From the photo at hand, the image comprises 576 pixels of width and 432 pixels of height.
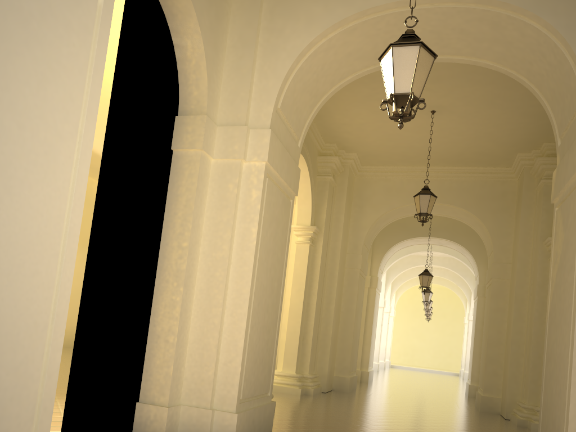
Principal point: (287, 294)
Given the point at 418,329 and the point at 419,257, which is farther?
the point at 418,329

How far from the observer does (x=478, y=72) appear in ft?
29.6

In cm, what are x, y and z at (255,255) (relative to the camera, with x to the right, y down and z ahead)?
(-41, -49, 618)

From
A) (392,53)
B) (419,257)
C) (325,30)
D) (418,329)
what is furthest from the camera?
(418,329)

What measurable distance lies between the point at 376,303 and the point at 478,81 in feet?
35.2

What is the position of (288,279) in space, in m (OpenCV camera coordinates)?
(0.02, -0.39, 13.07)

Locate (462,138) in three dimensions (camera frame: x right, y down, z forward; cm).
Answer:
(420, -376, 1187)

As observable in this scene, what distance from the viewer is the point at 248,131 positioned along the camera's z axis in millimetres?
6270

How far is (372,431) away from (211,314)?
3.77 m

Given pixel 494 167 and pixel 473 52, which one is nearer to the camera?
pixel 473 52

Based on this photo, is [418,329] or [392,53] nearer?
[392,53]

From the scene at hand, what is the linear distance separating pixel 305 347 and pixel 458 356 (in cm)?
2889

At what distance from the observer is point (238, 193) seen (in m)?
6.26

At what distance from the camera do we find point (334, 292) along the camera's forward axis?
44.2 feet

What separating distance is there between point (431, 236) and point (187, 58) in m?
13.9

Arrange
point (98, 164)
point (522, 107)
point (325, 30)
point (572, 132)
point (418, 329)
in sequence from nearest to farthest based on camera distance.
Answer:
1. point (572, 132)
2. point (325, 30)
3. point (522, 107)
4. point (98, 164)
5. point (418, 329)

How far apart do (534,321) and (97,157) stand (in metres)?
14.3

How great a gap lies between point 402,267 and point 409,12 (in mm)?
21871

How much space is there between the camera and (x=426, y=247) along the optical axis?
23.4 meters

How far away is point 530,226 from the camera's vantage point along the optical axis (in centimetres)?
1226

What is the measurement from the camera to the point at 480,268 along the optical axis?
17695 millimetres

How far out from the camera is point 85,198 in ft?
63.1

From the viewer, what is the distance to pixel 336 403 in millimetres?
11314
